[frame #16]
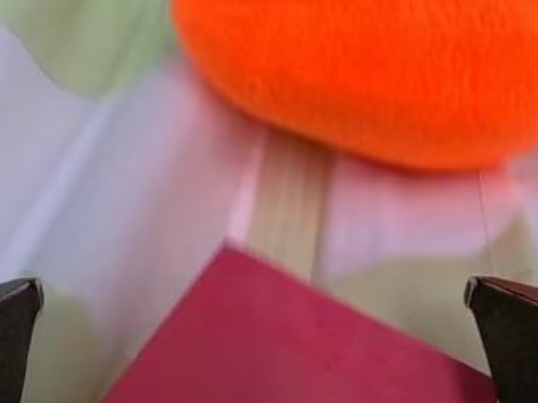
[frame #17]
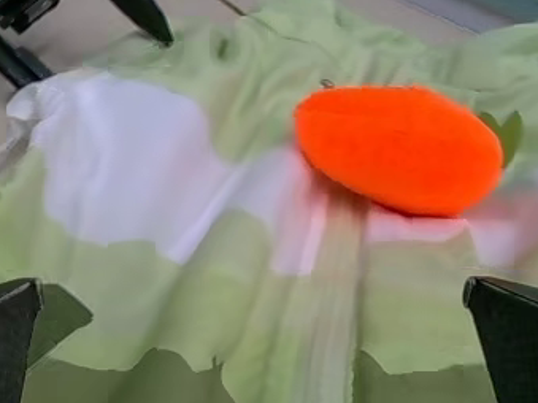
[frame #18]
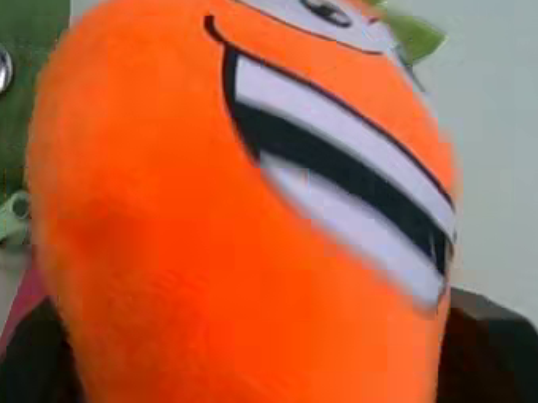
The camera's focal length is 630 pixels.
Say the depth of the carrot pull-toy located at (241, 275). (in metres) About 0.061 m
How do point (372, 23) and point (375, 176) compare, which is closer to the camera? Point (375, 176)
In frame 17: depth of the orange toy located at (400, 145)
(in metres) About 0.264 m
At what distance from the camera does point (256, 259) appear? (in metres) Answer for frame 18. About 0.062 m
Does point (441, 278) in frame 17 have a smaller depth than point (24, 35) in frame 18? No
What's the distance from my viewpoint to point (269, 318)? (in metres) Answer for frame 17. About 0.202 m
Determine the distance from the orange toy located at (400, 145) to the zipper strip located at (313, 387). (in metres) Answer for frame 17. About 0.118 m
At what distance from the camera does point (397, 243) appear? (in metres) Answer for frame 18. About 0.070 m
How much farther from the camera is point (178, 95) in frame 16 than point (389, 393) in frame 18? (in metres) 0.102 m
